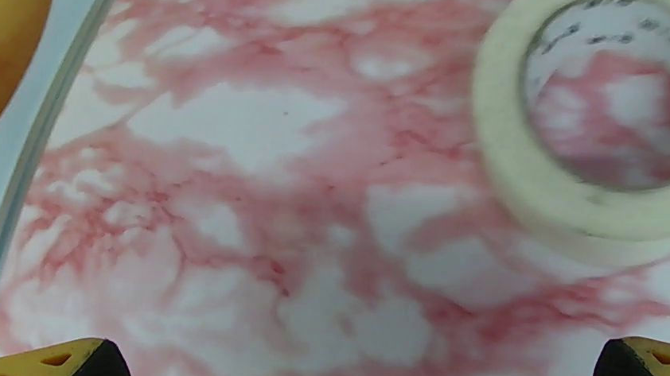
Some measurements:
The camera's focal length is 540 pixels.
Sideways, where's the tape roll at pixel x=621, y=118 compared to the fingertips?
1) left 122 mm 2) right 122 mm
-> 2
Would moving the gripper 200 mm in its pointing direction leave it still before the tape roll at pixel x=621, y=118?
1) Yes 2) No
-> 2
